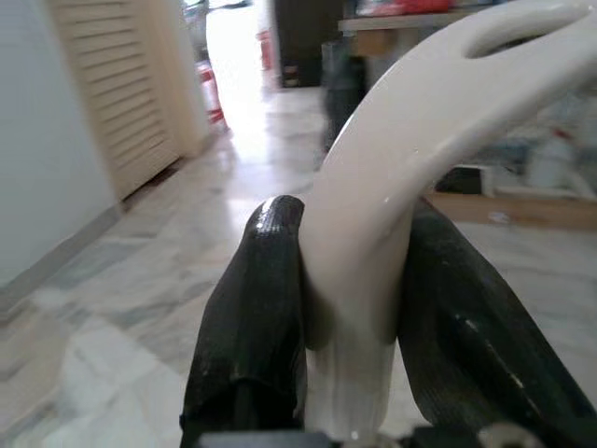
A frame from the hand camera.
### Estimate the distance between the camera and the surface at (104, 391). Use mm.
923 mm

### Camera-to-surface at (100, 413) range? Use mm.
878 mm

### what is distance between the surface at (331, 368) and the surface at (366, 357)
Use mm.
7 mm

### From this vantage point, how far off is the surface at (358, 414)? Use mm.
93 mm

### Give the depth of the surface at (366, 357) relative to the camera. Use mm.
77 mm

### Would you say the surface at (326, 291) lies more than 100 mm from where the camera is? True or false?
False

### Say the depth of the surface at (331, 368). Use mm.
77 mm

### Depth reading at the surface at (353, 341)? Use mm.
73 mm

